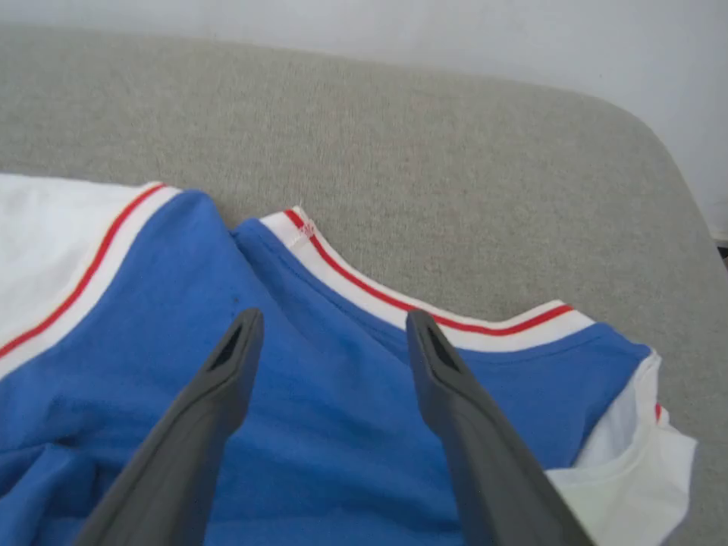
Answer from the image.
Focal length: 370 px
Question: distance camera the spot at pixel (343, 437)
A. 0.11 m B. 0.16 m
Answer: B

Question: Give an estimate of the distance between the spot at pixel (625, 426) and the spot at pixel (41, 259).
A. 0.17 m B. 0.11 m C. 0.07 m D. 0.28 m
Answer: D

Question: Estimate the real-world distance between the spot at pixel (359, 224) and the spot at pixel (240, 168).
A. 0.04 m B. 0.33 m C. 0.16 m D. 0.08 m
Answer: D

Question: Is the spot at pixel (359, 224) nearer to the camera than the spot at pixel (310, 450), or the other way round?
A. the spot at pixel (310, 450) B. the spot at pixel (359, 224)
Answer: A

